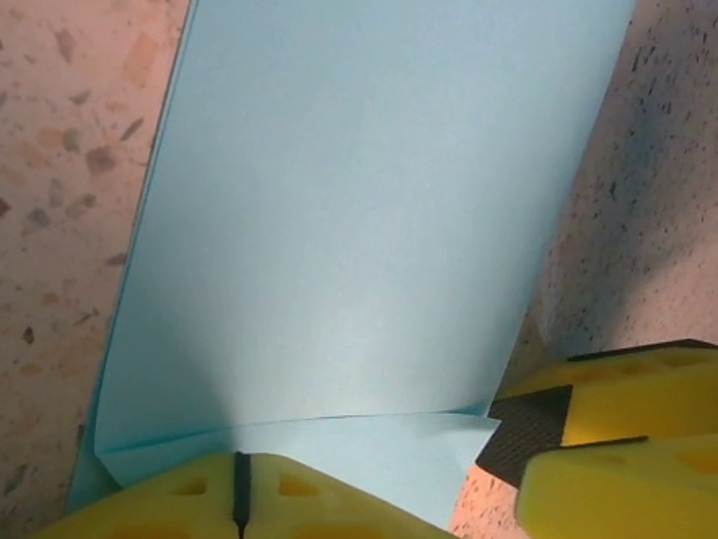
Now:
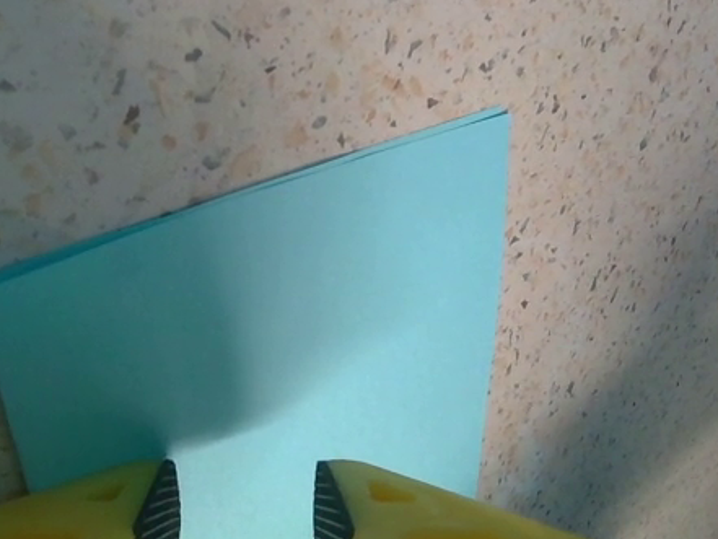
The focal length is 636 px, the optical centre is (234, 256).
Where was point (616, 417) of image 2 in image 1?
[650, 241]
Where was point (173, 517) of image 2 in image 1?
on the gripper
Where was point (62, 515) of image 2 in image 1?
on the gripper
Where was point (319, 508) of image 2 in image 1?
on the gripper
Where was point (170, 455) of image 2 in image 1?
on the gripper
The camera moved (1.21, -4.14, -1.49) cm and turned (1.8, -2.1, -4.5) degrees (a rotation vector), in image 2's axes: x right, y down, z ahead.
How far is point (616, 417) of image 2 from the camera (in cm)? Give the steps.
In image 1: (650, 241)
Lens distortion: small
Without the rotation = (650, 241) rotated by (-1.8, 2.1, 4.5) degrees = (683, 295)
Parallax in y = 295 − 417 = -122 px
Pixels from centre = 295 − 256 = 39 px
Depth = (focal length × move down − pixels from centre × move ahead) / parallax = (636 × (-4.14) − 39 × (-1.49)) / (-122) = (-2633.04 − (-58.11)) / (-122) = -2574.93 / (-122) = 21.1 cm
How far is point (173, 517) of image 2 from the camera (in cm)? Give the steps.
In image 1: it moves with the camera, so can't triangulate
Depth ≈ 9.3 cm
